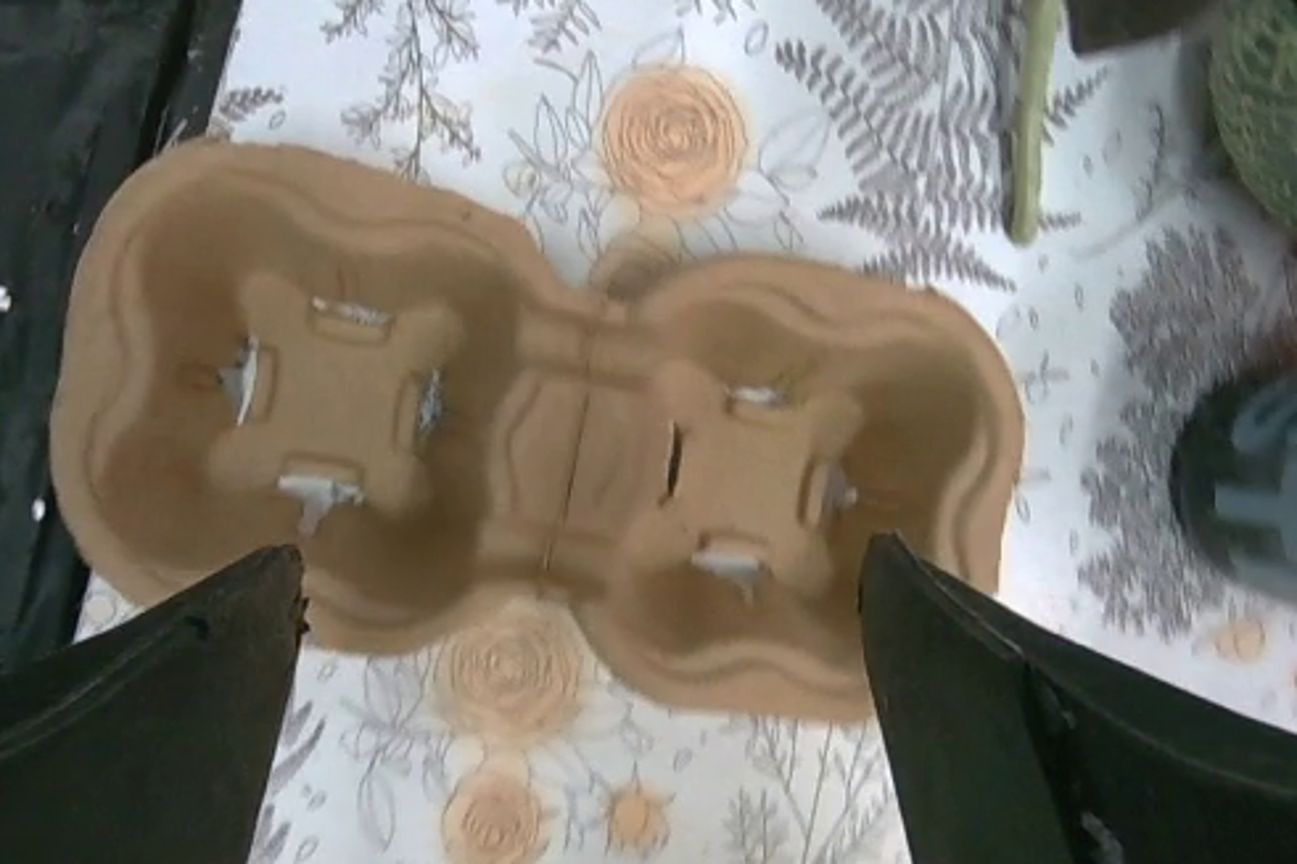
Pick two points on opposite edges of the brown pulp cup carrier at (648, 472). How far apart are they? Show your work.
Actual size ~ 21.2 cm
Opposite edges: (66, 341), (997, 551)
Size in the image = sqrt((997 - 66)**2 + (551 - 341)**2) = 954 px
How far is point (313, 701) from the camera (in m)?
0.267
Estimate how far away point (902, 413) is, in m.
0.266
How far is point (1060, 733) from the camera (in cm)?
8.5
